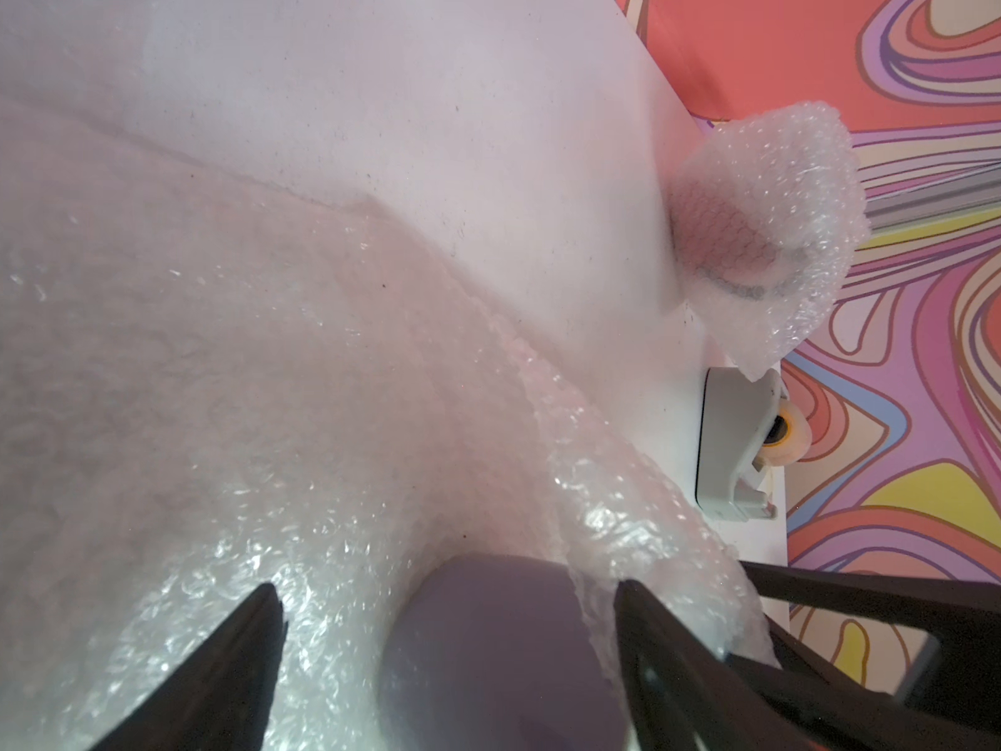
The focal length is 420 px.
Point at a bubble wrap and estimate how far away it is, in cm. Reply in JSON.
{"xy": [766, 196], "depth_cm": 26.9}
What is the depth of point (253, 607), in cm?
8.4
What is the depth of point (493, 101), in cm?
20.2
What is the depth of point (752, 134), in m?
0.27
